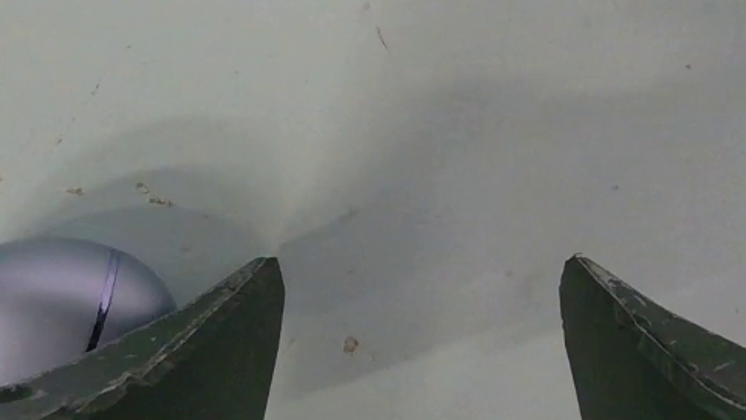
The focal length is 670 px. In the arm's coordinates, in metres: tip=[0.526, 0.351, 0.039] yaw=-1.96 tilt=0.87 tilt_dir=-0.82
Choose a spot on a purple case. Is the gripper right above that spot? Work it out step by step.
Purple case: at (25, 321)
Going straight down, the gripper lands at: (389, 255)
Error right in the image ≈ -0.076 m
Error up in the image ≈ -0.001 m
Image right, in the arm's axes = (cos(yaw), sin(yaw)) = (cos(-1.96), sin(-1.96)) = (-0.379, -0.925)
Image up, in the arm's axes = (-sin(yaw), cos(yaw)) = (0.925, -0.379)
Move = error right × image right + error up × image up = -0.076 × (-0.379, -0.925) + (-0.001) × (0.925, -0.379) = (0.028, 0.071) m
Goal = tip + move = (0.526, 0.351) + (0.028, 0.071) = (0.554, 0.422) m
Distance to move = √(0.028² + 0.071²) = 0.076 m
Lined up (within 0.02 m)? 0.076 ≥ 0.02, so no
